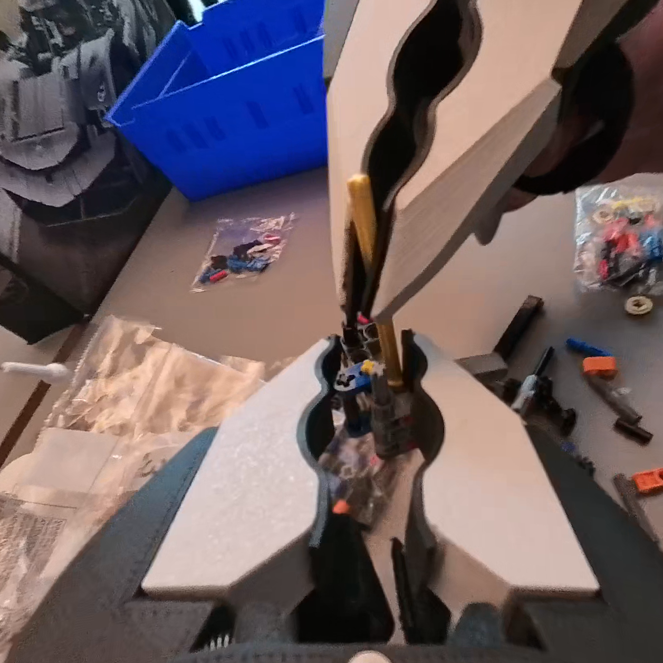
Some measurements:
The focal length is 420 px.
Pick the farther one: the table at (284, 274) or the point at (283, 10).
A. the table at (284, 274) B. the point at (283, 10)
B
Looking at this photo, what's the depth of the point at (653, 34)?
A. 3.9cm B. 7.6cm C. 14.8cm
C
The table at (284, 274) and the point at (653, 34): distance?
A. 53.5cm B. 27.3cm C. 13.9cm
B
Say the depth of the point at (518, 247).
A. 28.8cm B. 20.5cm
A
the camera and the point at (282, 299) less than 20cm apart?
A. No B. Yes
A
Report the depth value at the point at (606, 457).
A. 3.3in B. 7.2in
B
